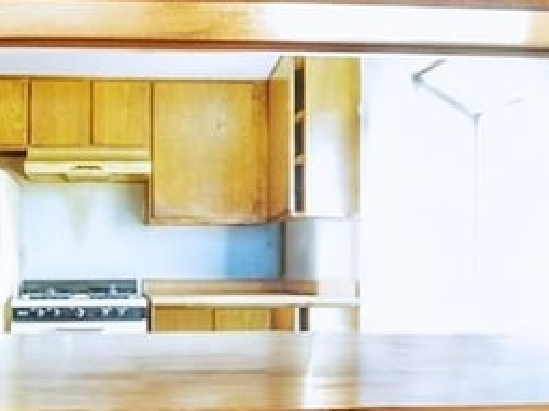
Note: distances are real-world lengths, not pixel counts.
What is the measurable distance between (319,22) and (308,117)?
212cm

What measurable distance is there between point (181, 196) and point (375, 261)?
1.35 metres

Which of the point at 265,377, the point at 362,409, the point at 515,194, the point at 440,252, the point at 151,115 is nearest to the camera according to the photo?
the point at 362,409

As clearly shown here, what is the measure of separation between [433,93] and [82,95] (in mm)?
2111

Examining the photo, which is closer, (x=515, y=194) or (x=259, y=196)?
(x=515, y=194)

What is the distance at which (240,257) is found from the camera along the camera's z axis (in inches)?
184

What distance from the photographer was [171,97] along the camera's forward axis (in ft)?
14.5

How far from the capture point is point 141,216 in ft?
15.1

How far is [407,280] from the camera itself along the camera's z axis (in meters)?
3.30

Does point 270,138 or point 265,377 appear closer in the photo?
point 265,377

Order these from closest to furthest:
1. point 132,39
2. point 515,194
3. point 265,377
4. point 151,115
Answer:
point 265,377, point 132,39, point 515,194, point 151,115

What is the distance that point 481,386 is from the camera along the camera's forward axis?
129cm

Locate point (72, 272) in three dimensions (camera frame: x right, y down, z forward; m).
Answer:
(-1.23, 0.40, 4.47)

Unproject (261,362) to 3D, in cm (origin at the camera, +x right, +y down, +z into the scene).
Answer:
(-3, 31, 149)

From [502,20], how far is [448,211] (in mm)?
1477

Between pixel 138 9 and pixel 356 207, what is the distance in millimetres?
2275

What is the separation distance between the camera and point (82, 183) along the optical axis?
452 centimetres

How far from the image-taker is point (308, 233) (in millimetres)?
4032

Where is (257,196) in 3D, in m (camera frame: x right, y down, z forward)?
(-0.11, -0.04, 4.45)

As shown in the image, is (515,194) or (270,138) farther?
(270,138)

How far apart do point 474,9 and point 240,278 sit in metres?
3.30

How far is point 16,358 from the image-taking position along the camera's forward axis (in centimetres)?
146

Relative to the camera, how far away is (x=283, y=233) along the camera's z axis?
183 inches
